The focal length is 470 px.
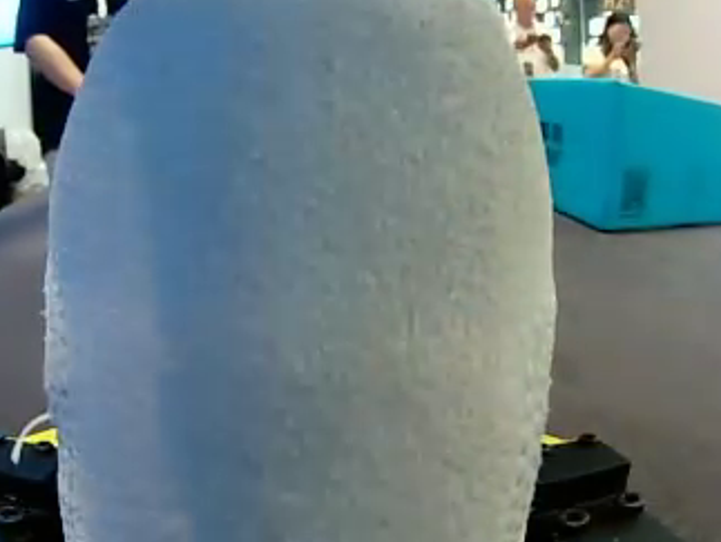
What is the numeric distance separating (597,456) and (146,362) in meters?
0.087

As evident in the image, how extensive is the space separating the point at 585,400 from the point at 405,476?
15.8 centimetres

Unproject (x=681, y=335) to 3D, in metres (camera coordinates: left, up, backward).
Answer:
(-0.185, -0.039, -0.221)

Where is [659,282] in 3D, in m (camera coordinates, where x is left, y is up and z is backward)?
(-0.219, -0.011, -0.293)

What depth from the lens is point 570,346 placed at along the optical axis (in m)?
0.218

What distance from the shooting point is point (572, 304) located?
0.263m

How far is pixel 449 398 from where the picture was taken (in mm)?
53

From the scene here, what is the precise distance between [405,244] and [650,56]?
19.710 feet

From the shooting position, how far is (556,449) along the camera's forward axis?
3.56 inches

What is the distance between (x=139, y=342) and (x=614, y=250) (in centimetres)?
39.2

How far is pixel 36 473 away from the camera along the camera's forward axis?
0.065m

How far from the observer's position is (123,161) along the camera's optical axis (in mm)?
50

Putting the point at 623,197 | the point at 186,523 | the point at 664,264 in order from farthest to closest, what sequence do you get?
the point at 623,197
the point at 664,264
the point at 186,523

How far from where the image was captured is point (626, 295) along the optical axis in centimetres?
27.3

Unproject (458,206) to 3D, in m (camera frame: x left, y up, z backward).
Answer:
(-0.012, 0.008, -0.055)

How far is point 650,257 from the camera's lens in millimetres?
340

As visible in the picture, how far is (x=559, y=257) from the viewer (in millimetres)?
340

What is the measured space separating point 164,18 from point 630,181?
0.448 m

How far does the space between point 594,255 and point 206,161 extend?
1.183 ft

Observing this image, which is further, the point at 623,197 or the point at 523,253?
the point at 623,197

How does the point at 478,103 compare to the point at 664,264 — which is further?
the point at 664,264

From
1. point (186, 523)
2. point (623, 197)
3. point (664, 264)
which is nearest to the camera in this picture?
point (186, 523)
